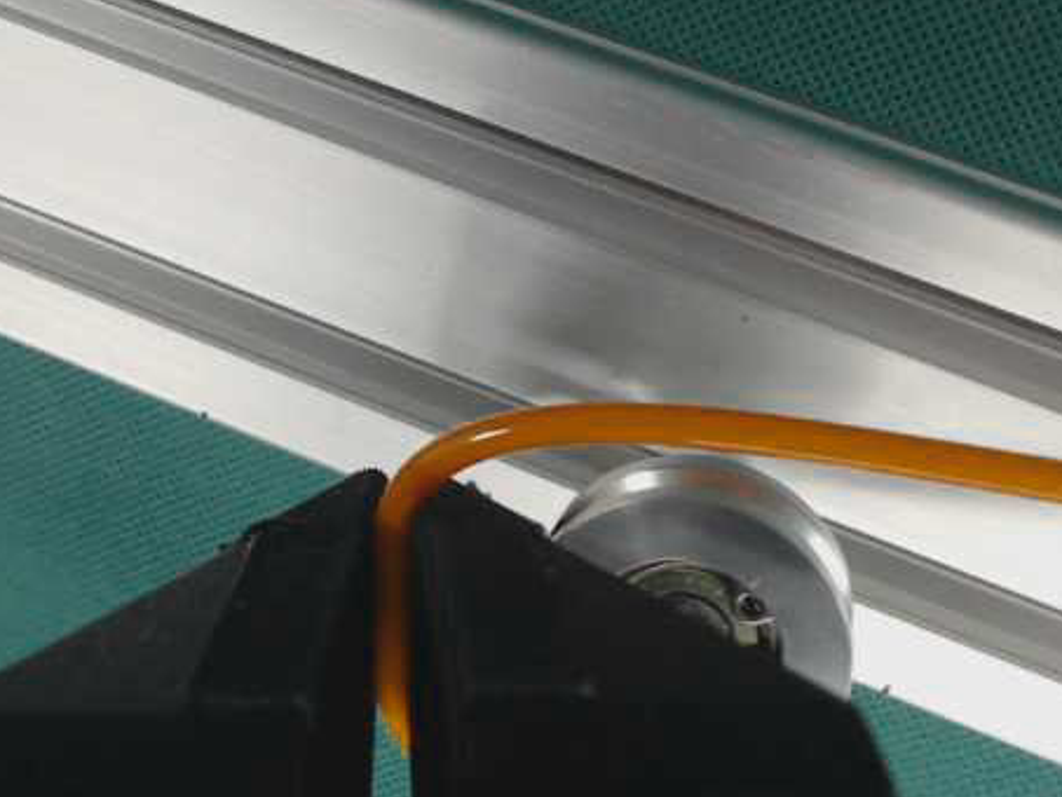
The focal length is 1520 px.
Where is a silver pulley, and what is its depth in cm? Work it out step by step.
Pixel: (713, 545)
Edge pixels: (599, 476), (851, 612)
Size in the image = √((851 - 599)² + (612 - 476)²) = 286 px
Physical size ≈ 2.7 cm
Depth = focal length × physical size / size in the image = 1520 × 2.7 / 286 = 14.3 cm
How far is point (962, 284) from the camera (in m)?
0.156
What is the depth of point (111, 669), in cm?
9.3
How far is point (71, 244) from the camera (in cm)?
18.7
